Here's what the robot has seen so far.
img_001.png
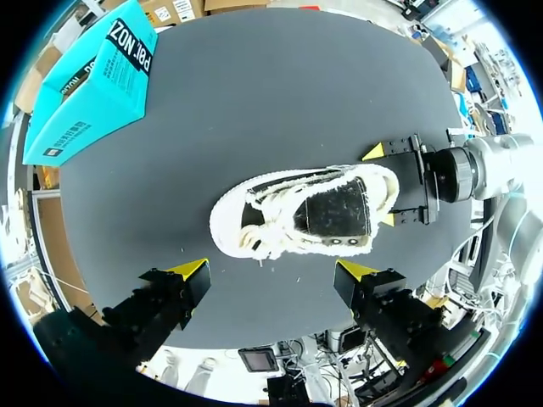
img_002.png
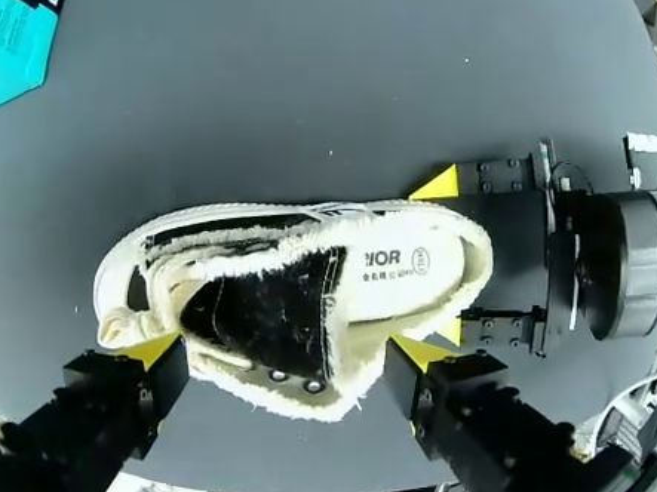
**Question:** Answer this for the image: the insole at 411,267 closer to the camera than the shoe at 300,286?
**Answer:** no

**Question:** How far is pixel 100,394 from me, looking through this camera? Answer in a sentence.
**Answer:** Pixel 100,394 sits 57 millimeters from the camera.

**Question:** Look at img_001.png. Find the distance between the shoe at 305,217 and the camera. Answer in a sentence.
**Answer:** The estimated depth of the shoe at 305,217 from the camera is 169 millimeters.

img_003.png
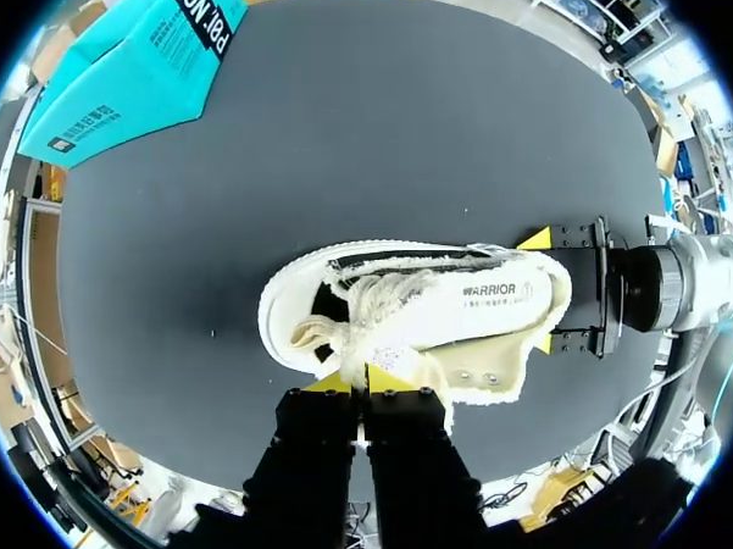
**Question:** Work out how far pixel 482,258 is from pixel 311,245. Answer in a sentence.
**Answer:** The distance of pixel 482,258 from pixel 311,245 is about 136 millimeters.

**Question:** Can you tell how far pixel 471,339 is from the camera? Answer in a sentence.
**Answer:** Relative to the camera, pixel 471,339 sits at a depth of 179 millimeters.

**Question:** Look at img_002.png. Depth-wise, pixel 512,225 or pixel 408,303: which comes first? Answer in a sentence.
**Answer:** Checking pixel 512,225 against pixel 408,303, the one with less depth is pixel 408,303.

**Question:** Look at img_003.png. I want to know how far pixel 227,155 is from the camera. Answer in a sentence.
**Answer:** The picture puts pixel 227,155 at a depth of 202 millimeters.

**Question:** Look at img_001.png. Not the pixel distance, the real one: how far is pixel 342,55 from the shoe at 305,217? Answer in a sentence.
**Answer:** The Euclidean distance from pixel 342,55 to the shoe at 305,217 measures 316 millimeters.

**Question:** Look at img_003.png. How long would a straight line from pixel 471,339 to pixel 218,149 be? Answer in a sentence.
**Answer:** The straight-line distance between pixel 471,339 and pixel 218,149 is 283 millimeters.

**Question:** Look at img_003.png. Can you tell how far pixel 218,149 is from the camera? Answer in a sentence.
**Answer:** As far as I can tell, pixel 218,149 is 201 millimeters from the camera.

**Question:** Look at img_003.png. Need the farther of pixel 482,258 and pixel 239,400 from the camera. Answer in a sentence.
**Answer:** Ranking pixel 482,258 and pixel 239,400 by depth, the farther comes out as pixel 239,400.

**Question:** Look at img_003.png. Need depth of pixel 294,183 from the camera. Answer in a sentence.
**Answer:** The distance from the camera to pixel 294,183 is 207 millimeters.

